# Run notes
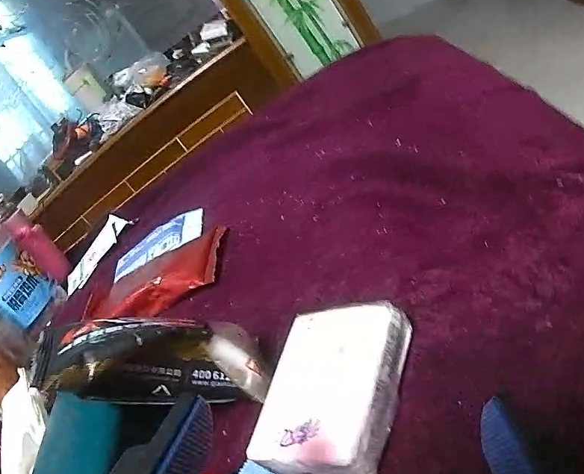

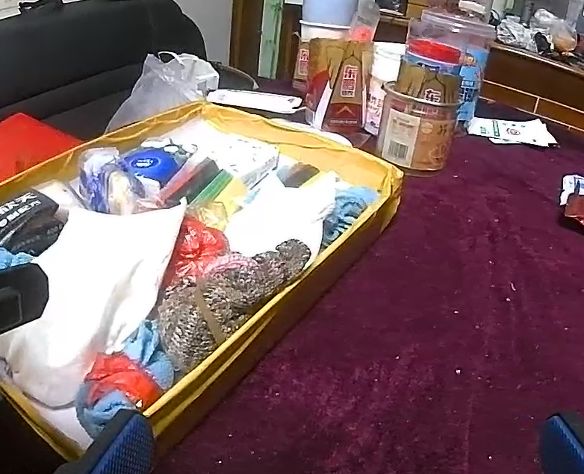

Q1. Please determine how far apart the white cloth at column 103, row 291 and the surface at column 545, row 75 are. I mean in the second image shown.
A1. 125.9 cm.

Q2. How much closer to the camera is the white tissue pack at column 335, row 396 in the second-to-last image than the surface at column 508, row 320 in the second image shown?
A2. 10.2 cm.

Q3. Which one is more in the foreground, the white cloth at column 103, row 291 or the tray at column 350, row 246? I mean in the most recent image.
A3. The white cloth.

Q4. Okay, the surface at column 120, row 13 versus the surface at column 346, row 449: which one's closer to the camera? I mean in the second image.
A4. The surface at column 346, row 449.

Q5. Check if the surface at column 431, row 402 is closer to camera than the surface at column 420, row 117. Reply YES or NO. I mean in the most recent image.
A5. YES.

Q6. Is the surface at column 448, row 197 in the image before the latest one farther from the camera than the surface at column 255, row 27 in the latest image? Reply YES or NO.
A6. NO.

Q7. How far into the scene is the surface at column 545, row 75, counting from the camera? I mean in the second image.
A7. 107.5 cm.

